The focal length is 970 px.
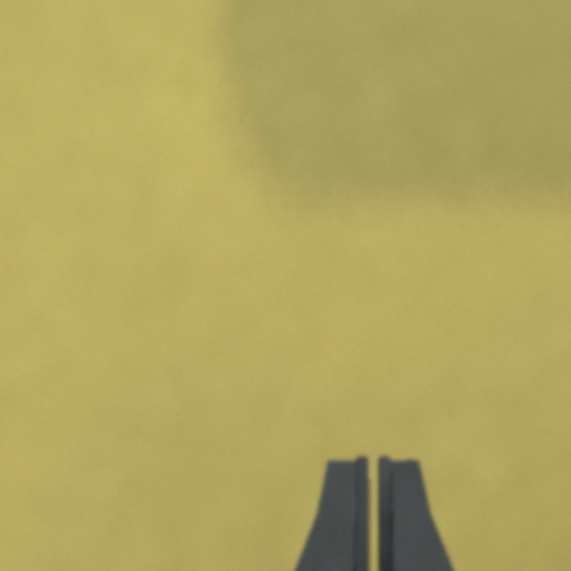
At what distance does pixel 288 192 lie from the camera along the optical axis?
0.492ft

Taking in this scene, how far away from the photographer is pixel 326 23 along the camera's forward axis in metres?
0.150

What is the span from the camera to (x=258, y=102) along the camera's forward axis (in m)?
0.151

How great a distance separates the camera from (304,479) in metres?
0.149

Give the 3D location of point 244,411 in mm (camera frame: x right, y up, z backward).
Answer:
(-6, -19, -150)

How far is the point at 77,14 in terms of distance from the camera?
153 millimetres

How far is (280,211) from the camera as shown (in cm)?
15.0

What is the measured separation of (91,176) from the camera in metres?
0.153

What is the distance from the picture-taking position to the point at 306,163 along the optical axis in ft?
0.492

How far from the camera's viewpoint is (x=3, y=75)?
15.4cm
